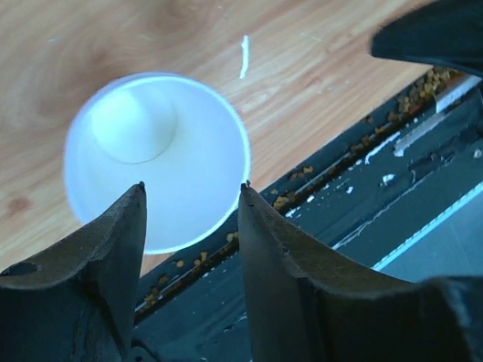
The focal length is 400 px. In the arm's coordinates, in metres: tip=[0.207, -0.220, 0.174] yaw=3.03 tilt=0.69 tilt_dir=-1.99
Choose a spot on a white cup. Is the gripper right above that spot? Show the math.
White cup: at (158, 134)
Spot straight below the gripper: (141, 123)
Gap right in the image: about 0.012 m
Gap up in the image: about -0.009 m
Image right, in the arm's axes = (cos(yaw), sin(yaw)) = (cos(3.03), sin(3.03)) = (-0.994, 0.111)
Image up, in the arm's axes = (-sin(yaw), cos(yaw)) = (-0.111, -0.994)
Move = gap right * image right + gap up * image up = 0.012 * (-0.994, 0.111) + (-0.009) * (-0.111, -0.994) = (-0.011, 0.010) m
New position = tip + move = (0.207, -0.220) + (-0.011, 0.010) = (0.196, -0.210) m
Distance to move = sqrt((-0.011)^2 + 0.010^2) = 0.015 m
Lined up (within 0.02 m)? 0.015 < 0.02, so yes
